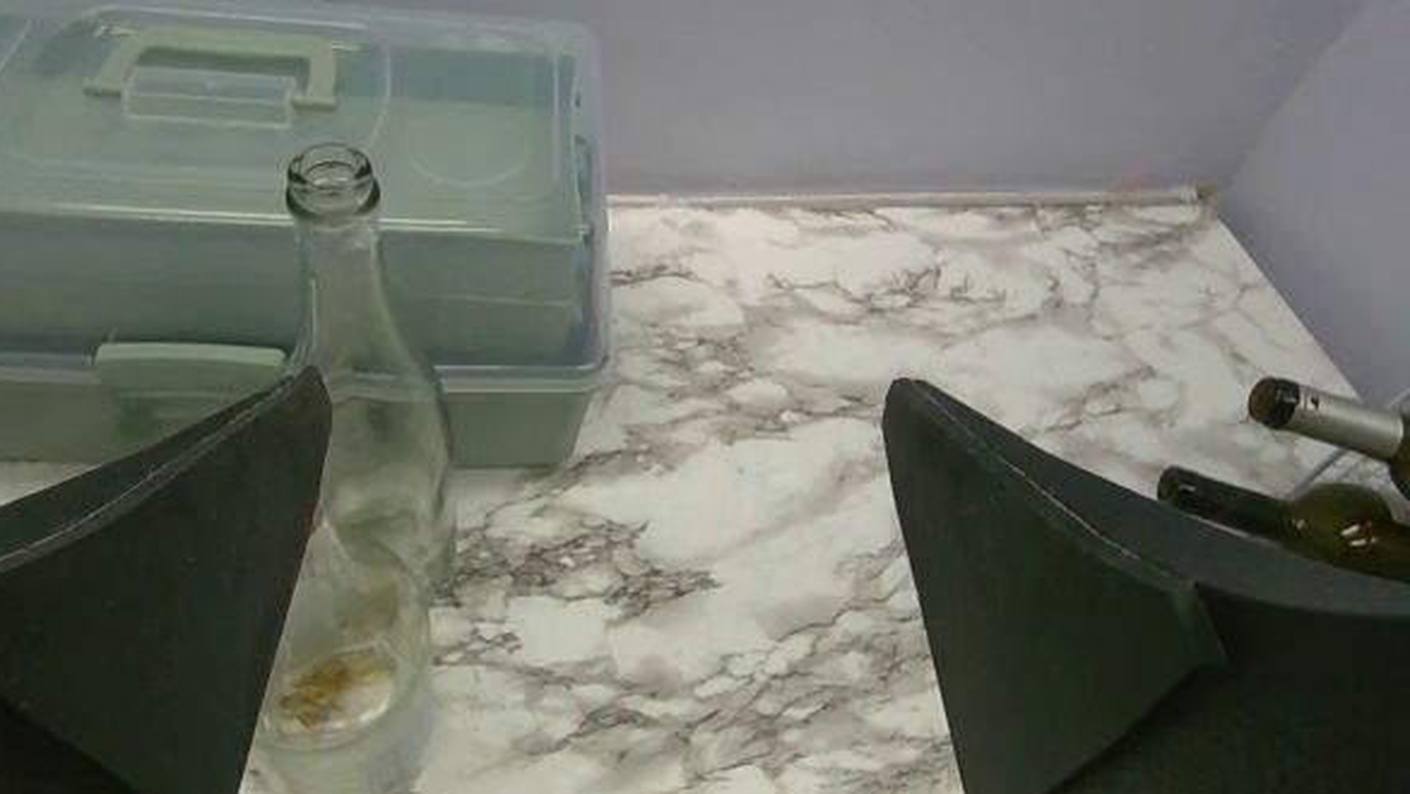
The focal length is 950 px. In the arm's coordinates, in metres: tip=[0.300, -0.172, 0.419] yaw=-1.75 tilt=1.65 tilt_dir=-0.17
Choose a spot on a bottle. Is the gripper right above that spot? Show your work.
Bottle: pixel (386, 492)
Spot straight below the gripper: below the image
Offset right in the image ≈ -0.072 m
Offset up in the image ≈ 0.147 m
Image right, in the arm's axes = (cos(yaw), sin(yaw)) = (cos(-1.75), sin(-1.75)) = (-0.178, -0.984)
Image up, in the arm's axes = (-sin(yaw), cos(yaw)) = (0.984, -0.178)
Move = offset right × image right + offset up × image up = -0.072 × (-0.178, -0.984) + 0.147 × (0.984, -0.178) = (0.157, 0.045) m
New position = tip + move = (0.300, -0.172) + (0.157, 0.045) = (0.457, -0.127) m
Distance to move = √(0.157² + 0.045²) = 0.163 m
Lined up (within 0.02 m)? 0.163 ≥ 0.02, so no
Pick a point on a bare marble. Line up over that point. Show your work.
Bare marble: pixel (684, 653)
Spot straight below the gripper: below the image
Offset right in the image ≈ 0.092 m
Offset up in the image ≈ 0.132 m
Image right, in the arm's axes = (cos(yaw), sin(yaw)) = (cos(-1.75), sin(-1.75)) = (-0.178, -0.984)
Image up, in the arm's axes = (-sin(yaw), cos(yaw)) = (0.984, -0.178)
Move = offset right × image right + offset up × image up = 0.092 × (-0.178, -0.984) + 0.132 × (0.984, -0.178) = (0.114, -0.114) m
New position = tip + move = (0.300, -0.172) + (0.114, -0.114) = (0.414, -0.286) m
Distance to move = √(0.114² + (-0.114)²) = 0.161 m
Lined up before moving (within 0.02 m)? 0.161 ≥ 0.02, so no
